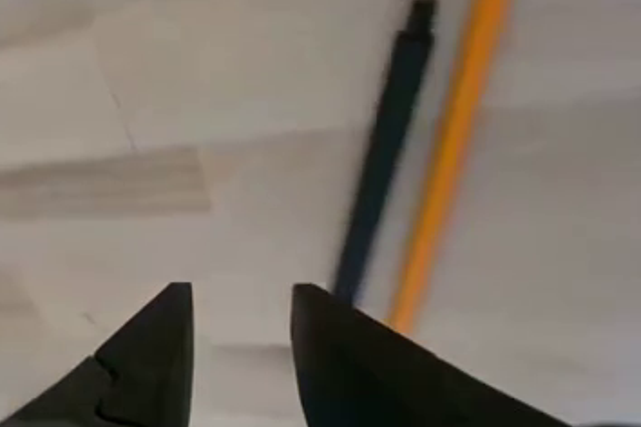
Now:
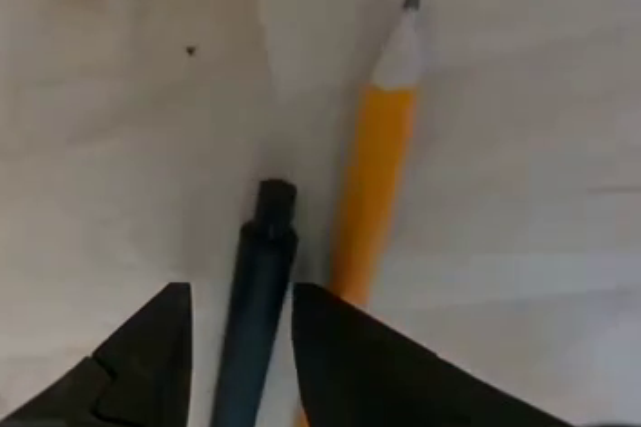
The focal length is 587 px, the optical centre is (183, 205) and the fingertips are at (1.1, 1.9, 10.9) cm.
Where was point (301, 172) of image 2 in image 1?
out of view
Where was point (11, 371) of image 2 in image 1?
[216, 160]
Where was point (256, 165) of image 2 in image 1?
out of view
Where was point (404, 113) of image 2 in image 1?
out of view
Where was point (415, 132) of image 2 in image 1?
out of view
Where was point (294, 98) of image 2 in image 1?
out of view
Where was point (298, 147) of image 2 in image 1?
out of view
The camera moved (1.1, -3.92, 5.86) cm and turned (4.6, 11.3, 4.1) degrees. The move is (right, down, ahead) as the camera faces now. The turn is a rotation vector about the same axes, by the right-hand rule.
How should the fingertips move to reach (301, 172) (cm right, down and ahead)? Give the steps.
In image 1: out of view, so can't triangulate
Estimated depth ≈ 10.1 cm
Right of the camera = (x − centre x) × depth ÷ focal length = (301 − 183) × 10.1 ÷ 587 = 2.0 cm
Down from the camera = (y − centre y) × depth ÷ focal length = (172 − 205) × 10.1 ÷ 587 = -0.6 cm
Offset = (right, down, depth) − fingertips = (2.0, -0.6, 10.1) − (1.1, 1.9, 10.9) = (0.9, -2.5, -0.8) cm
Between the fingers? no
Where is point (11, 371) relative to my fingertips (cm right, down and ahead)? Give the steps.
In image 1: (216, 160)
Lens distortion: small
With the camera's turn undone = (216, 160) rotated by (-4.6, -11.3, -4.1) degrees = (98, 209)
Shift in y = 209 − 371 = -162 px
Pixels from centre = 209 − 205 = 4 px
Depth = (focal length × move down − pixels from centre × move ahead) ÷ shift = (587 × (-3.92) − 4 × 5.86) ÷ (-162) = (-2301.04 − 23.44) ÷ (-162) = -2324.48 ÷ (-162) = 14.3 cm
Right of the camera = (x − centre x) × depth ÷ focal length = (11 − 183) × 14.3 ÷ 587 = -4.2 cm
Down from the camera = (y − centre y) × depth ÷ focal length = (371 − 205) × 14.3 ÷ 587 = 4.0 cm
Offset = (right, down, depth) − fingertips = (-4.2, 4.0, 14.3) − (1.1, 1.9, 10.9) = (-5.3, 2.1, 3.4) cm
Between the fingers? no
